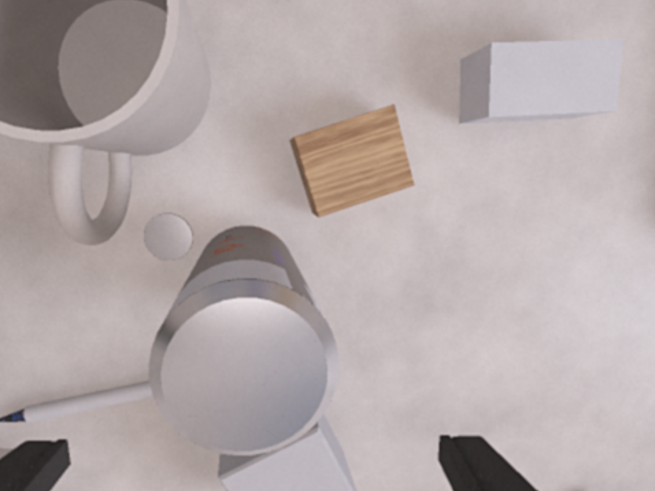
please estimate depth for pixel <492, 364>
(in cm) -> About 28.6 cm
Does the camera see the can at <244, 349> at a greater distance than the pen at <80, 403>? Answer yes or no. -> No
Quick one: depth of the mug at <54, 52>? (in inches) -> About 8.2 in
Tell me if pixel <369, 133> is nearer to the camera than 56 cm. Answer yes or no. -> Yes
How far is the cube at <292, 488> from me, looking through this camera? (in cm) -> About 21.5 cm
